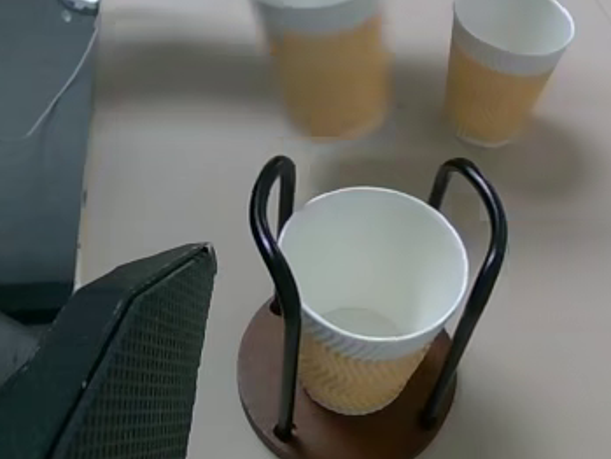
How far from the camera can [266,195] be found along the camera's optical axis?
24.5 cm

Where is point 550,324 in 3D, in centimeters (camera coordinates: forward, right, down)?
(35.6, 13.0, 5.1)

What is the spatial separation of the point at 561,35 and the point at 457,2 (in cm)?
6.4

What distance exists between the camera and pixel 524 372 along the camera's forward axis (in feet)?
1.11

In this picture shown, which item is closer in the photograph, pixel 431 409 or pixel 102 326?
pixel 102 326

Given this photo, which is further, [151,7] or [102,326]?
[151,7]

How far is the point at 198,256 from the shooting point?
0.10m

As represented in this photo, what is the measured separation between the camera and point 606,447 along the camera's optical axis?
319 mm

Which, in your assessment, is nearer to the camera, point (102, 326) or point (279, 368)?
point (102, 326)

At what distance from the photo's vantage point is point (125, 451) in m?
0.07

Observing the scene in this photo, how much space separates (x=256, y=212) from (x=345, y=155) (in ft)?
0.63

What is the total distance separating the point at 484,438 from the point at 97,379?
283 mm

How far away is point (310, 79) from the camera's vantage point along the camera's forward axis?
353 millimetres

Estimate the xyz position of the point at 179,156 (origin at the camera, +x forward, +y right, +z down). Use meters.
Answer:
(0.415, -0.073, -0.043)

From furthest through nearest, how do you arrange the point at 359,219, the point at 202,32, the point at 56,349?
the point at 202,32 > the point at 359,219 > the point at 56,349

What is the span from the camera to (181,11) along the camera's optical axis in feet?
1.64

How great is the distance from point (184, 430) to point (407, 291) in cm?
22.6

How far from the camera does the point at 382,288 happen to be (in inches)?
12.58

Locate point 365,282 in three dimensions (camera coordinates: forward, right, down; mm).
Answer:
(319, 28, 24)

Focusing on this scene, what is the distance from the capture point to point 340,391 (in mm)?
292

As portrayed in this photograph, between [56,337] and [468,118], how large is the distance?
376mm

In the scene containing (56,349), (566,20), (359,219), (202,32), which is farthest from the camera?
(202,32)

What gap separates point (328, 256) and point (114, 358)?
233 mm
